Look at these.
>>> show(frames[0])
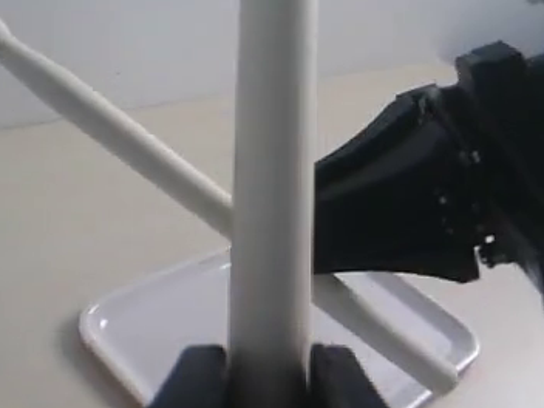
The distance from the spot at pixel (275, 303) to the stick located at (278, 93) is 3 cm.
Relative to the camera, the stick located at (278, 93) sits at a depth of 11 cm.
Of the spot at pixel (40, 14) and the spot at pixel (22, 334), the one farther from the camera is the spot at pixel (40, 14).
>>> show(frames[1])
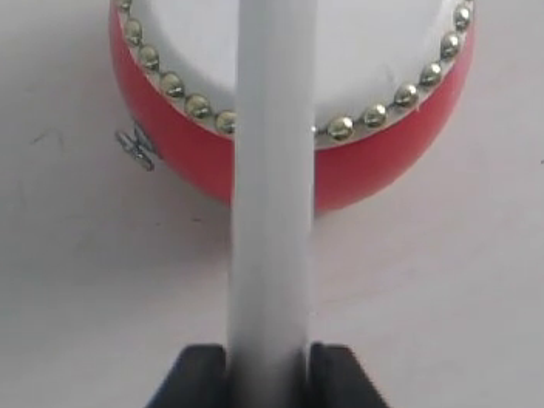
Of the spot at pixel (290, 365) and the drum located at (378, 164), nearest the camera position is the spot at pixel (290, 365).
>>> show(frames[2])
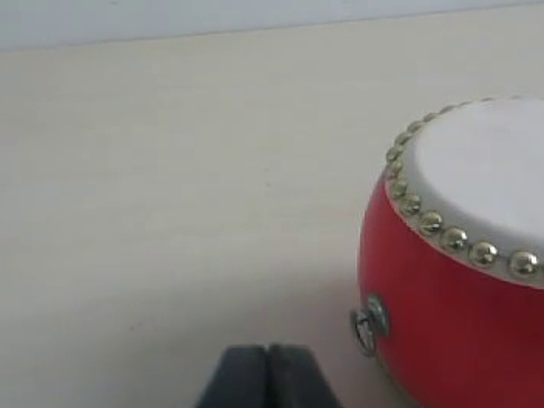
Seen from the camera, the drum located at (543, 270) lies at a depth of 26 cm.
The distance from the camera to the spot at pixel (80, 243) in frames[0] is 59 cm.
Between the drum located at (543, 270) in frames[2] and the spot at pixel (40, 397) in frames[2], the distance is 23 cm.
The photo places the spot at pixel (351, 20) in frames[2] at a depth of 69 cm.
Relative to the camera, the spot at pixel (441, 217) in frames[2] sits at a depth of 28 cm.
